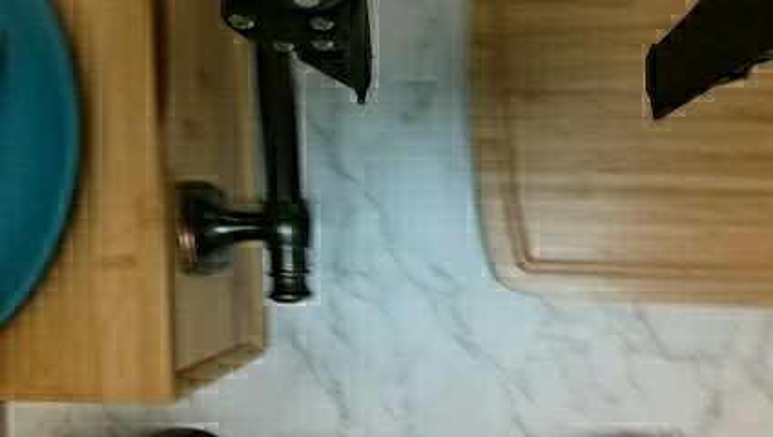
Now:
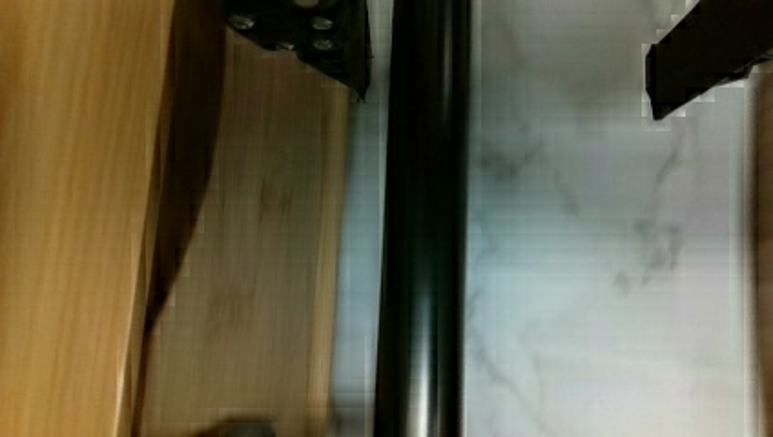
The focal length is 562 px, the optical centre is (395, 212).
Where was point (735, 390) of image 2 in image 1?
[464, 166]
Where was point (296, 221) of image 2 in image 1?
[224, 92]
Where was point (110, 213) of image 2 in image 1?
[141, 76]
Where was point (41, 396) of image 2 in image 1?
[125, 147]
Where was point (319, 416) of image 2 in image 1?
[251, 201]
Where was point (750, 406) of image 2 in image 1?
[471, 173]
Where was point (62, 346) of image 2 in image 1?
[130, 128]
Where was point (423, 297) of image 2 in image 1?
[280, 112]
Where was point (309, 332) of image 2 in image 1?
[239, 154]
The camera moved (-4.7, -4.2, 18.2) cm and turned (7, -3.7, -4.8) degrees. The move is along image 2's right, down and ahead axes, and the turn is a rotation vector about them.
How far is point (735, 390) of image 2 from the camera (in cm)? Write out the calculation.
Same point in image 1: (464, 166)
Lens distortion: small
Without the rotation = (464, 166) rotated by (-7, 3.7, 4.8) degrees = (502, 242)
Disparity in x = 502 - 735 = -233 px
Pixels from centre = 502 - 395 = 107 px
Depth = (focal length × move right - pixels from centre × move ahead) / disparity = (562 × (-4.7) - 107 × 18.2) / (-233) = (-2641.4 - 1947.4) / (-233) = -4588.8 / (-233) = 19.7 cm
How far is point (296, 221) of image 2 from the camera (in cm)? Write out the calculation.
Same point in image 1: (224, 92)
Lens distortion: small
Without the rotation = (224, 92) rotated by (-7, 3.7, 4.8) degrees = (273, 152)
Disparity in y = 152 - 221 = -69 px
Pixels from centre = 152 - 212 = -60 px
Depth = (focal length × move down - pixels from centre × move ahead) / disparity = (562 × (-4.2) - (-60) × 18.2) / (-69) = (-2360.4 - (-1092)) / (-69) = -1268.4 / (-69) = 18.4 cm
